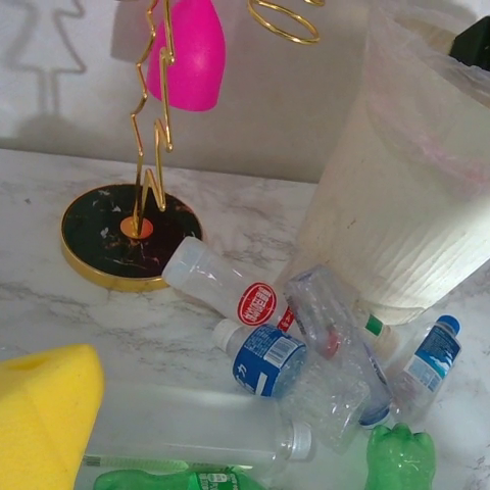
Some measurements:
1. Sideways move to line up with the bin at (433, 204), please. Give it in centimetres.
right by 12.1
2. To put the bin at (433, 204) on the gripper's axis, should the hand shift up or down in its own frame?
down
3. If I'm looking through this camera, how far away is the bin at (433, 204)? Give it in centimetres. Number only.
37.8
